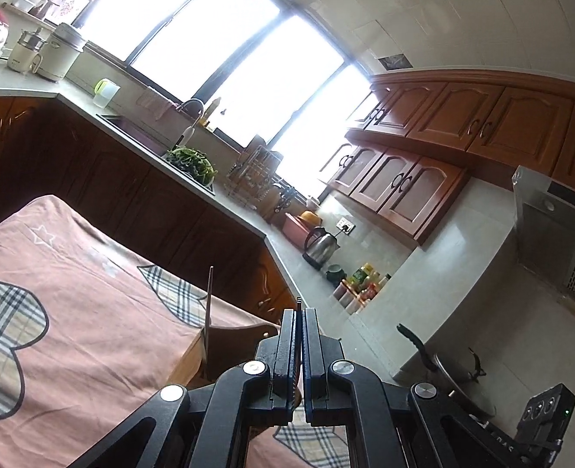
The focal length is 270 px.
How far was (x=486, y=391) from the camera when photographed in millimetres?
687

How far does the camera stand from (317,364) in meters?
0.079

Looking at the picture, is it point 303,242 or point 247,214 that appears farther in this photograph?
point 303,242

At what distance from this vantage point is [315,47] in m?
1.823

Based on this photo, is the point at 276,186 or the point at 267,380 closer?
the point at 267,380

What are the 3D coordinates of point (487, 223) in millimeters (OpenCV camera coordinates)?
(800, -52, 851)

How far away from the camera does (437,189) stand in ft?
3.558

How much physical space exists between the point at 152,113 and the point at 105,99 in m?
0.362

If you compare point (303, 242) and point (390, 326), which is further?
point (303, 242)

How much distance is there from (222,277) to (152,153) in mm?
785

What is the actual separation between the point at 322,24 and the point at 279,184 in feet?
4.636

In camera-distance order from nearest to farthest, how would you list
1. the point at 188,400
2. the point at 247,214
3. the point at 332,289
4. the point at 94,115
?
the point at 188,400
the point at 94,115
the point at 332,289
the point at 247,214

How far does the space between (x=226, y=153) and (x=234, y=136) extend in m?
0.241

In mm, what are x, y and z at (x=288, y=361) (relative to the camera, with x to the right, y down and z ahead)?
(0, 42, 82)

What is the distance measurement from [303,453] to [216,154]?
1761 millimetres

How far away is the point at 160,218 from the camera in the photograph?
126.9 cm

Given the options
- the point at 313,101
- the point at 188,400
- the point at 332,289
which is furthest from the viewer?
the point at 313,101

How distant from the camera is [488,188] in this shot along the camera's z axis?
91.2cm

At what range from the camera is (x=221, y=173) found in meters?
1.775

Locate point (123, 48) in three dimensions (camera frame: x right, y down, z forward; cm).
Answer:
(-123.7, -141.0, 136.0)

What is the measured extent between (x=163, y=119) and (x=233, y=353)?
5.572 feet

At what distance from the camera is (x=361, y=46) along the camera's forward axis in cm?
164.9

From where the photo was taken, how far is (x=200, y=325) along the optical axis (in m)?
0.511
